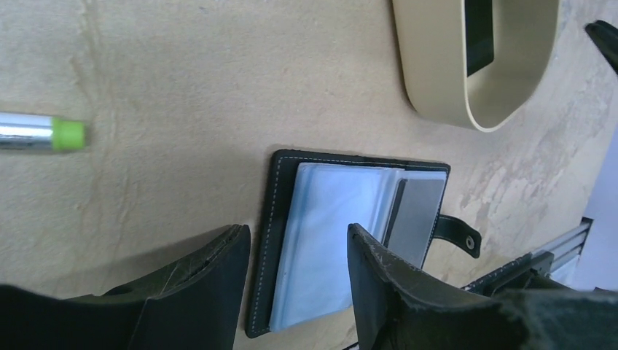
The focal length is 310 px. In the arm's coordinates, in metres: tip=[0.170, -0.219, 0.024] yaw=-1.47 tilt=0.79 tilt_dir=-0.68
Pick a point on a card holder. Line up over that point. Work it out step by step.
Card holder: at (273, 219)
Going straight down, the gripper lands at: (283, 221)
Offset right in the image ≈ -0.005 m
Offset up in the image ≈ 0.002 m
Image right, in the arm's axes = (cos(yaw), sin(yaw)) = (cos(-1.47), sin(-1.47)) = (0.101, -0.995)
Image up, in the arm's axes = (-sin(yaw), cos(yaw)) = (0.995, 0.101)
Move = offset right * image right + offset up * image up = -0.005 * (0.101, -0.995) + 0.002 * (0.995, 0.101) = (0.001, 0.005) m
New position = tip + move = (0.170, -0.219) + (0.001, 0.005) = (0.171, -0.214) m
Length of the move = sqrt(0.001^2 + 0.005^2) = 0.005 m
Lined up to begin with (within 0.02 m)? 0.005 < 0.02, so yes
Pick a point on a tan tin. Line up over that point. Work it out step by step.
Tan tin: at (479, 76)
Going straight down, the gripper lands at: (283, 221)
Offset right in the image ≈ 0.165 m
Offset up in the image ≈ 0.073 m
Image right, in the arm's axes = (cos(yaw), sin(yaw)) = (cos(-1.47), sin(-1.47)) = (0.101, -0.995)
Image up, in the arm's axes = (-sin(yaw), cos(yaw)) = (0.995, 0.101)
Move = offset right * image right + offset up * image up = 0.165 * (0.101, -0.995) + 0.073 * (0.995, 0.101) = (0.089, -0.157) m
New position = tip + move = (0.170, -0.219) + (0.089, -0.157) = (0.259, -0.376) m
Length of the move = sqrt(0.089^2 + (-0.157)^2) = 0.180 m
Lined up to begin with (within 0.02 m)? 0.180 >= 0.02, so no
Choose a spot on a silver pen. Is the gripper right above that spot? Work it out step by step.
Silver pen: at (40, 133)
Going straight down, the gripper lands at: (283, 221)
Offset right in the image ≈ -0.085 m
Offset up in the image ≈ 0.053 m
Image right, in the arm's axes = (cos(yaw), sin(yaw)) = (cos(-1.47), sin(-1.47)) = (0.101, -0.995)
Image up, in the arm's axes = (-sin(yaw), cos(yaw)) = (0.995, 0.101)
Move = offset right * image right + offset up * image up = -0.085 * (0.101, -0.995) + 0.053 * (0.995, 0.101) = (0.044, 0.090) m
New position = tip + move = (0.170, -0.219) + (0.044, 0.090) = (0.214, -0.129) m
Length of the move = sqrt(0.044^2 + 0.090^2) = 0.100 m
Lined up (within 0.02 m)? 0.100 >= 0.02, so no
